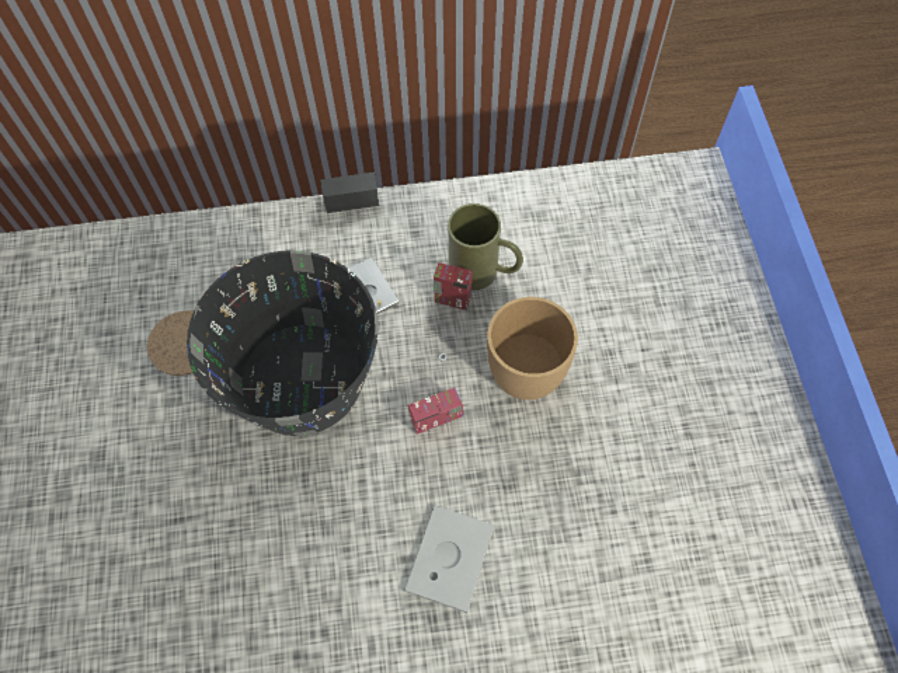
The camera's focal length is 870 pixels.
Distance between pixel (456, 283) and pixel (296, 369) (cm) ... 24.9
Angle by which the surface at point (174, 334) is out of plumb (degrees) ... 90
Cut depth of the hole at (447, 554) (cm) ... 0.5
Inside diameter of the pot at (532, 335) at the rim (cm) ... 10.6
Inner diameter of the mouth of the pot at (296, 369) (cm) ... 22.6
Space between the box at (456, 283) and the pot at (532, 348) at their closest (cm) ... 6.4
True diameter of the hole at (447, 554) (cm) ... 3.4
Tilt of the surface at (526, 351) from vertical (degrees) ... 90
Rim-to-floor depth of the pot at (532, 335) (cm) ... 8.7
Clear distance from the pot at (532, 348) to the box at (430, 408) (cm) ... 5.5
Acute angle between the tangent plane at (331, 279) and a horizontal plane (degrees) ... 77
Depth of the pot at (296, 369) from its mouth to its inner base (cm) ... 13.8
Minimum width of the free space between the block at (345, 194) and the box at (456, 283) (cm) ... 17.0
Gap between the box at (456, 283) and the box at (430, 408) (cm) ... 13.7
